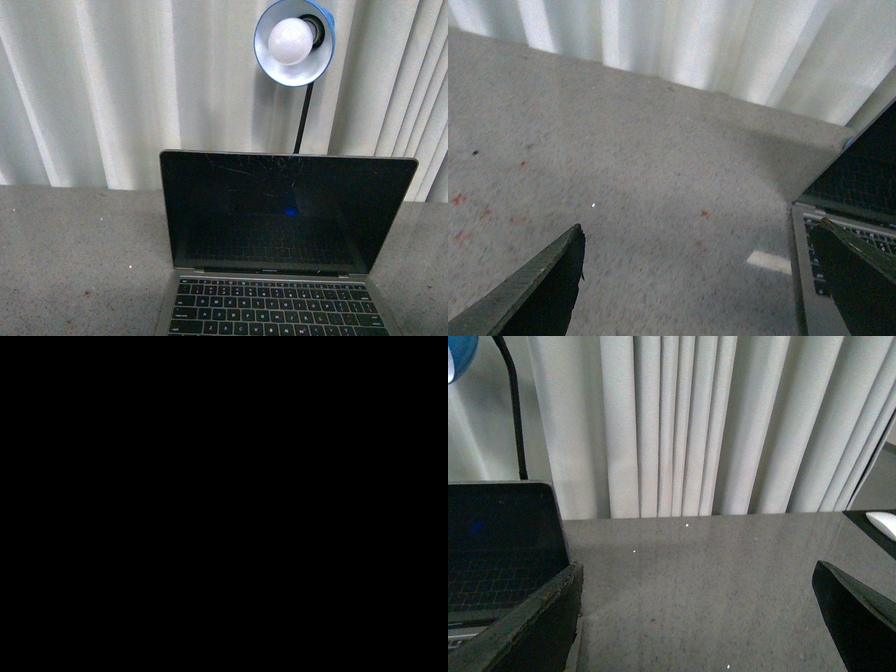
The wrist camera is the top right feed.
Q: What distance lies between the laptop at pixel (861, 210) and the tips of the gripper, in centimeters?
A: 34.4
